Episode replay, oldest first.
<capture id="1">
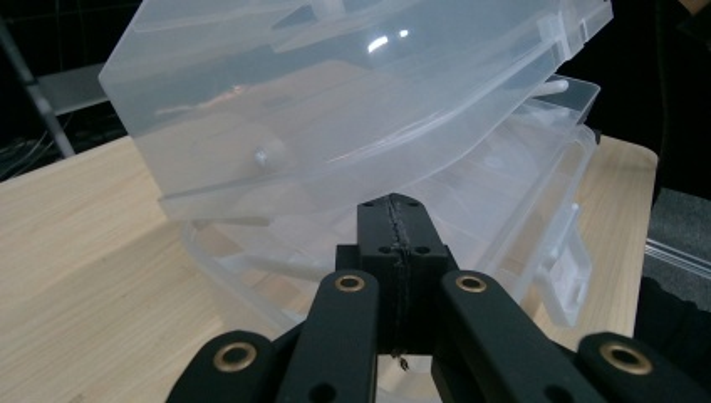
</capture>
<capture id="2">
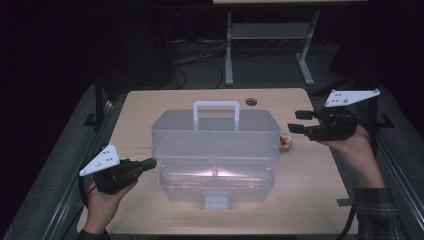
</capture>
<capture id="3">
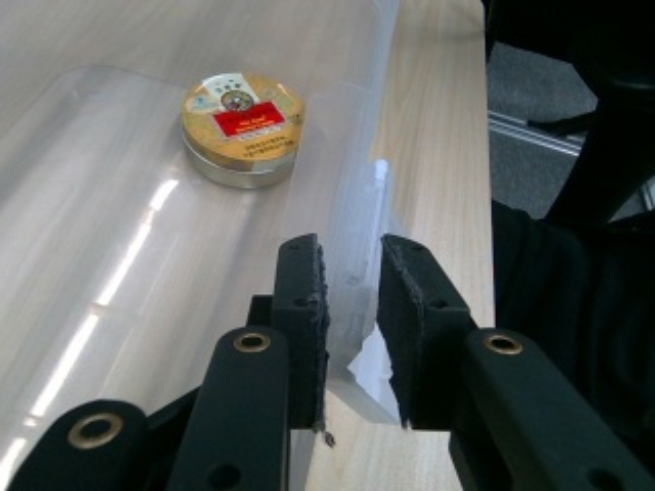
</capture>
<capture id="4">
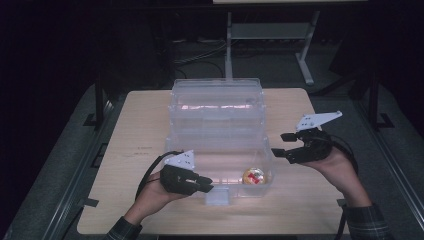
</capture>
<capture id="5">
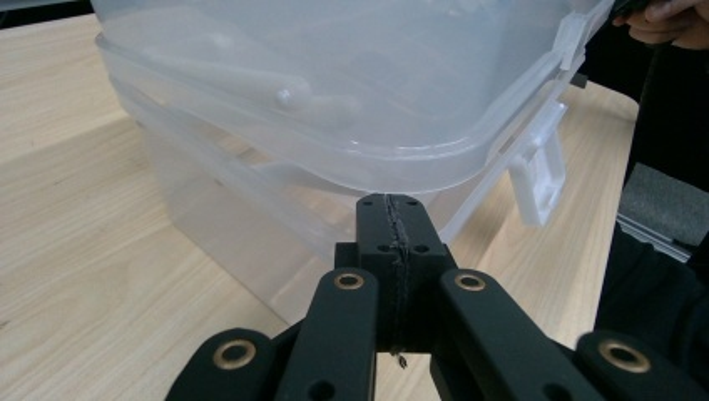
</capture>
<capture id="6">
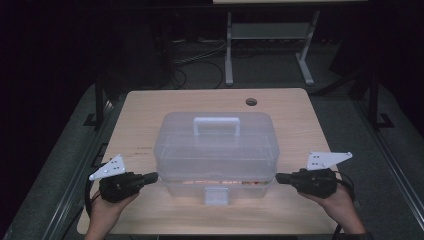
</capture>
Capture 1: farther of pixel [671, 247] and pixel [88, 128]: Pixel [88, 128].
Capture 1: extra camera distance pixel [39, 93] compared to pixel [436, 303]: 1.24 m.
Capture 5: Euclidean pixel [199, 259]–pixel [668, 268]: 0.45 m.
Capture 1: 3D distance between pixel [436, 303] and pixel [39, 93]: 1.76 m.
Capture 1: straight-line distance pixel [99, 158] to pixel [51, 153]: 1.53 m.
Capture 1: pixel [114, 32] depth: 1.59 m.
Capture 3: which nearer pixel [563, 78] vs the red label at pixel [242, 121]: The red label at pixel [242, 121].
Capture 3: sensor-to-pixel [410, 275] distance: 0.09 m.
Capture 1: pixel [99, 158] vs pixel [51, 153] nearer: Pixel [99, 158].
